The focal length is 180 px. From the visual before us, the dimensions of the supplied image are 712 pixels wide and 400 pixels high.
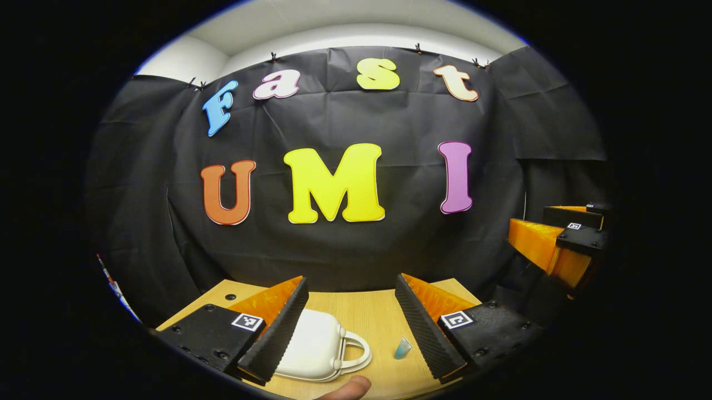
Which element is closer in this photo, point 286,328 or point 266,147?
point 286,328

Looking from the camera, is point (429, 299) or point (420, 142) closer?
point (429, 299)

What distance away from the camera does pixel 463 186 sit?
574 millimetres

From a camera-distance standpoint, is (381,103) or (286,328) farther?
(381,103)

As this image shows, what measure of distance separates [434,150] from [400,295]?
606 millimetres

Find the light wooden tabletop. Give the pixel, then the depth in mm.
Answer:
(361, 316), 456 mm

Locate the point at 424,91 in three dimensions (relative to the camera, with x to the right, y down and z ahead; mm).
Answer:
(296, -540, 574)

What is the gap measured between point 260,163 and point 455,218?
2.525 ft

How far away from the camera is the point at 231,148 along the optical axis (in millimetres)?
574

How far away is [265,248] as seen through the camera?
0.587 m

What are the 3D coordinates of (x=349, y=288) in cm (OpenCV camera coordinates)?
(-2.3, 37.5, 60.6)

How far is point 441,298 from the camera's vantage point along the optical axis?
0.085 metres

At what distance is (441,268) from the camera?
603mm

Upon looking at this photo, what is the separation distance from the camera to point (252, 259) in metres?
0.587

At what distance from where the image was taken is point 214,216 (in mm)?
578

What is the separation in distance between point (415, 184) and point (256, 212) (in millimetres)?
585

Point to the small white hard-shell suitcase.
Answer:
(314, 347)

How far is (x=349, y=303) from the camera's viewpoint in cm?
53.5

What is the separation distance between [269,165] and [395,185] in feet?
1.502
